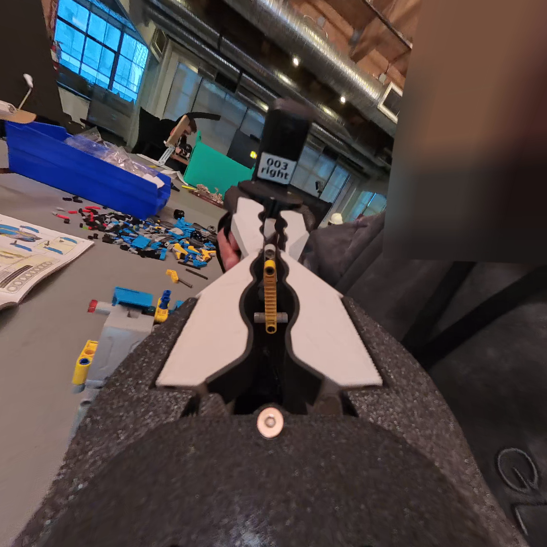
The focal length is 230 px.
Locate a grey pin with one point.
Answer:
(281, 317)

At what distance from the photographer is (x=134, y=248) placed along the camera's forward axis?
0.435 metres

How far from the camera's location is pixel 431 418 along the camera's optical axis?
0.056 metres

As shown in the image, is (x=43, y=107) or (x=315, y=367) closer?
(x=315, y=367)

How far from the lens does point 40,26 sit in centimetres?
41.8

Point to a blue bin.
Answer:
(83, 174)

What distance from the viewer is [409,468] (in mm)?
45

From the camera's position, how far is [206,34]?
4.395 m

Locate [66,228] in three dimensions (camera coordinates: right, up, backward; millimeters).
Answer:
(-359, 78, -398)

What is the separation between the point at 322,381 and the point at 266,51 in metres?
6.152

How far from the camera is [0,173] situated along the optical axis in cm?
45.7

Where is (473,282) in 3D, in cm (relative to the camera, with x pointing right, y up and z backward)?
(18.6, -0.8, -21.4)

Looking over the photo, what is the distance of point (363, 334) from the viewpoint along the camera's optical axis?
0.256 ft

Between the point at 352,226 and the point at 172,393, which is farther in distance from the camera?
the point at 352,226

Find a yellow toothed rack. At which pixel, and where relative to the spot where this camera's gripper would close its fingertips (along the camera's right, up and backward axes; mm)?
(270,296), offset (-2, -29, 6)

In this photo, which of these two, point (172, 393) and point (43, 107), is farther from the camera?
point (43, 107)

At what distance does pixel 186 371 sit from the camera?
66mm

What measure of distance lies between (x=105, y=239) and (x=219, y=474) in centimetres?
48.7

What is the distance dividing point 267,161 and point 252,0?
383.9cm

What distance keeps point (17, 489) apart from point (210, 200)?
126.9 centimetres

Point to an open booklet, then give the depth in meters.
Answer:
[32,254], 0.296 meters

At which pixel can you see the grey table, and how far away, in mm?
(44, 340), 217 mm
